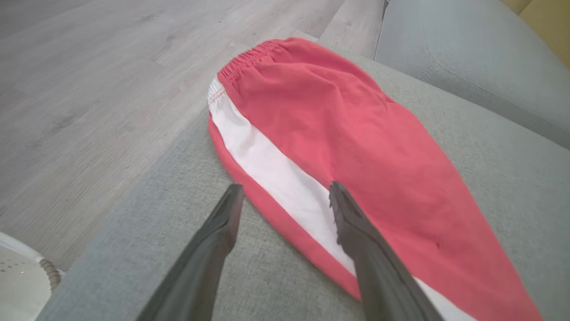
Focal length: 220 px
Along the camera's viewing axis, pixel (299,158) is 6.3 inches out.
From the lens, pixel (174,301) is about 2.2 inches away.
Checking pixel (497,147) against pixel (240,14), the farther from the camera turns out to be pixel (240,14).
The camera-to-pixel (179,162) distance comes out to 6.7 inches.
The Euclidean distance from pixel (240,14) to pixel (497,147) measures 46.8 inches.
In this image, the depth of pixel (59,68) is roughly 25.2 inches.
